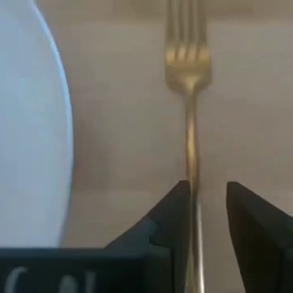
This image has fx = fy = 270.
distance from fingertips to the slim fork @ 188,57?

76 mm

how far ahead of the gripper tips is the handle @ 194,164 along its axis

29 mm

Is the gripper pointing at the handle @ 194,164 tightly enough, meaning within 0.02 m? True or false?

true

